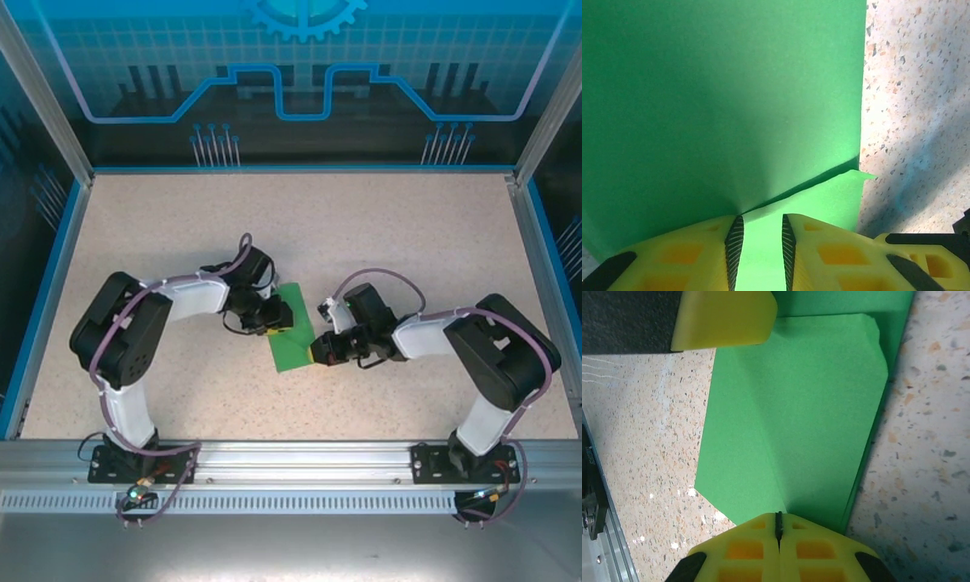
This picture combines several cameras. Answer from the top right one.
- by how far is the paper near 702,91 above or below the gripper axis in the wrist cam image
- 5.1 cm up.
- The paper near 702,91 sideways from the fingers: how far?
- 1.5 cm left.
